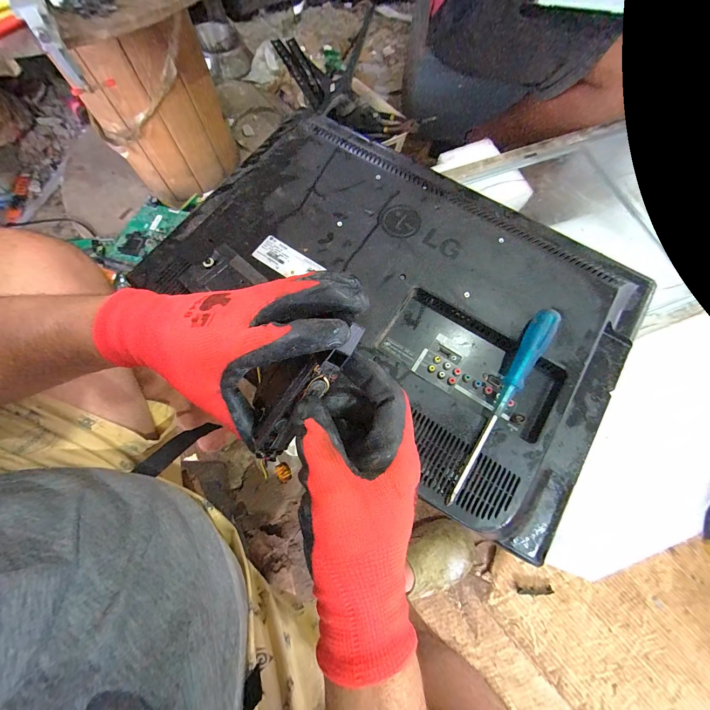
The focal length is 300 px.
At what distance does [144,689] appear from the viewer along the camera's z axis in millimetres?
190

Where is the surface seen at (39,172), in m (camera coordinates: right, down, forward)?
(-0.994, -0.574, 0.961)

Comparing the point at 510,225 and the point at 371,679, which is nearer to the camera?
the point at 371,679

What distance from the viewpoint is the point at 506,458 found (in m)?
0.33

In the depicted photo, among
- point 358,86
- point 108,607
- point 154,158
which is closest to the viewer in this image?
point 108,607

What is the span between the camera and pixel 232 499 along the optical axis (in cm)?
65.8

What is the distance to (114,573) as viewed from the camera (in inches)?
8.62

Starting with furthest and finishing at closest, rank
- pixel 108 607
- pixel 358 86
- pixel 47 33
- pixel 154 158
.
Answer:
1. pixel 358 86
2. pixel 154 158
3. pixel 47 33
4. pixel 108 607

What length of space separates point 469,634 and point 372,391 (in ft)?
2.15

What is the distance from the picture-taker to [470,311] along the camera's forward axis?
390 millimetres

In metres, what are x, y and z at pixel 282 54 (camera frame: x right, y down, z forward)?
(-0.194, -0.801, 0.814)

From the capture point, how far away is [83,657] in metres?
0.18

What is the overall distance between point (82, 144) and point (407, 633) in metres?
1.44

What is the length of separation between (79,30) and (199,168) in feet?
1.46

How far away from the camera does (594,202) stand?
0.56 meters

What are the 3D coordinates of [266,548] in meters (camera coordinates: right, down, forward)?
(-0.180, 0.391, 0.617)

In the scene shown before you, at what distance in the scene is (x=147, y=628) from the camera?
20.9 cm

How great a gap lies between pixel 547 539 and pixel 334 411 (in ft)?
0.95

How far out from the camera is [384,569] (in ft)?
0.54

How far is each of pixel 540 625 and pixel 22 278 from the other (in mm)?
934

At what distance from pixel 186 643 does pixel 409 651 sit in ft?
0.53

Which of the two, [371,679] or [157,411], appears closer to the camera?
[371,679]

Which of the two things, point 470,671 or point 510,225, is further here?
point 510,225
